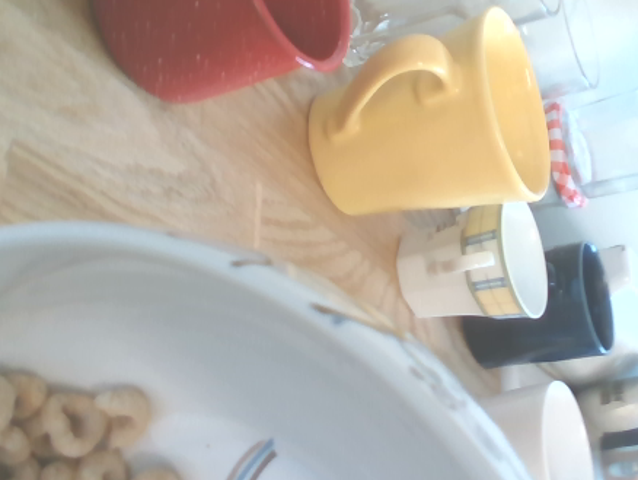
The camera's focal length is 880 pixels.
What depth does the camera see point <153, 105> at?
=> 15.2 in
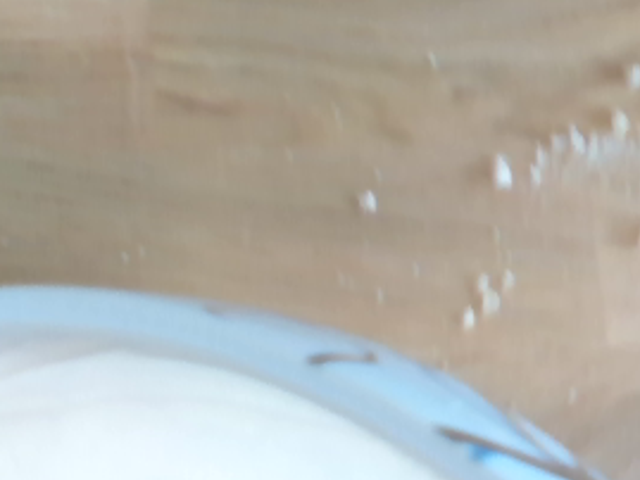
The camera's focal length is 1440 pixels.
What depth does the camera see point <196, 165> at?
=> 12.8 in
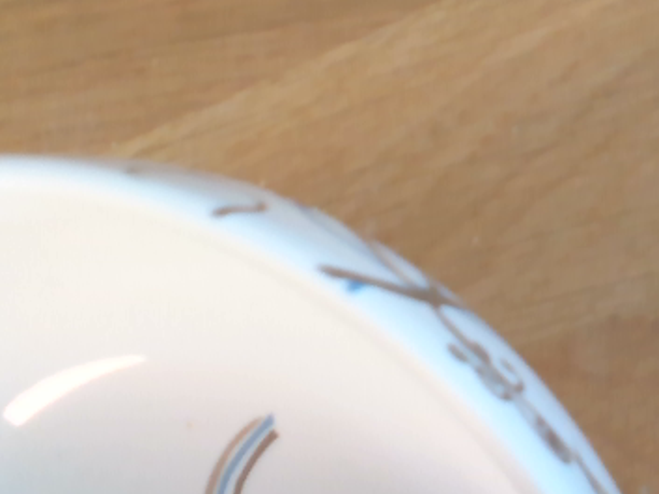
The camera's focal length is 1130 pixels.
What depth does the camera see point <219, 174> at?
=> 6.9 in
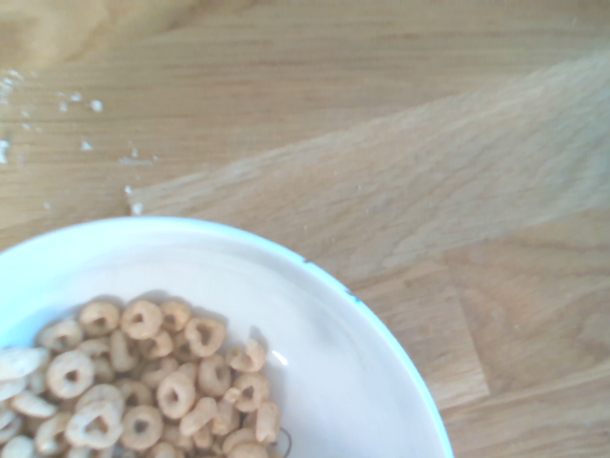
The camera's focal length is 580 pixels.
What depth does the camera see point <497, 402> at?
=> 7.5 in
